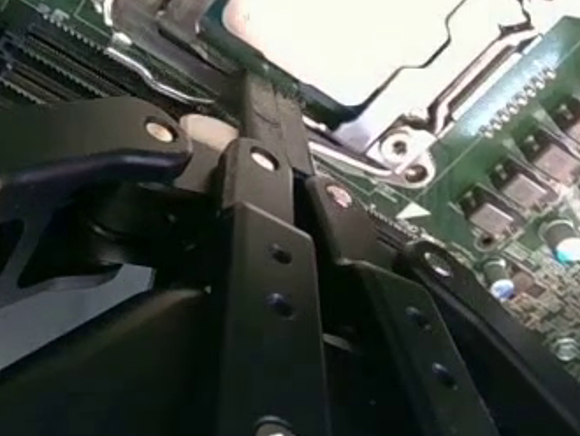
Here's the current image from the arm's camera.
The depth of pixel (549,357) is 11.4 cm.
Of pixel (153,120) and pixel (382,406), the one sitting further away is pixel (153,120).
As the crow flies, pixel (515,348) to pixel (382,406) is 3.3 cm.
